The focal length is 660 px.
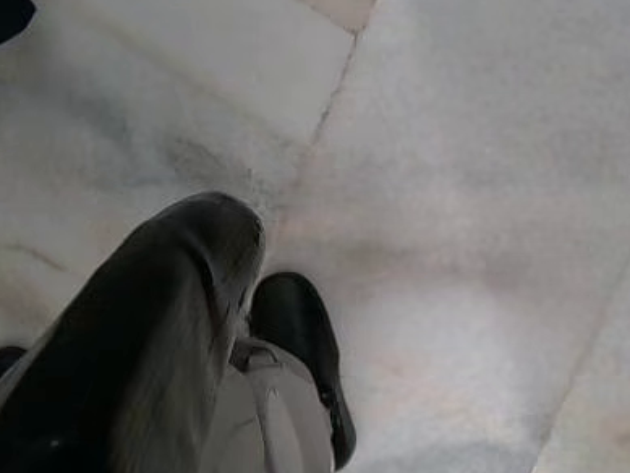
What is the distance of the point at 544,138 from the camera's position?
594mm

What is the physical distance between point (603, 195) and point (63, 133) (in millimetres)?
499

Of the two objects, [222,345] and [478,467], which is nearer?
[222,345]

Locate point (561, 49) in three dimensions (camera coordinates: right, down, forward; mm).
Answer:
(227, -173, 588)

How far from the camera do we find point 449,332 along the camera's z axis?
2.019 ft

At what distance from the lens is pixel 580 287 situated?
603 mm

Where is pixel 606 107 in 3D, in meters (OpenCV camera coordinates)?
(0.271, -0.120, 0.590)

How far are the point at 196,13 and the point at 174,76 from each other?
60mm

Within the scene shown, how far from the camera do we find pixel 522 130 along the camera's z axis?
0.594 meters

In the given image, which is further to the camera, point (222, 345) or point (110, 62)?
point (110, 62)

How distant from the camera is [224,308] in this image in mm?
90

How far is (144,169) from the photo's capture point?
619 millimetres

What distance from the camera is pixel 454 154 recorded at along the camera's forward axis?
0.600 m

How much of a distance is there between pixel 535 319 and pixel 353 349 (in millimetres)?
174

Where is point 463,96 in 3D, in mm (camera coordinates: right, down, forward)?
(137, -128, 595)

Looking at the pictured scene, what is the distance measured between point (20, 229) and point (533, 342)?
487mm

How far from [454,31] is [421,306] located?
25.5cm

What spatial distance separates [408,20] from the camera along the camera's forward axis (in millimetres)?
593

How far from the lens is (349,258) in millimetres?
614

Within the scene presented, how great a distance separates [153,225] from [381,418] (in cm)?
56.7

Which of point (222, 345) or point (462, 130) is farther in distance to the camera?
point (462, 130)
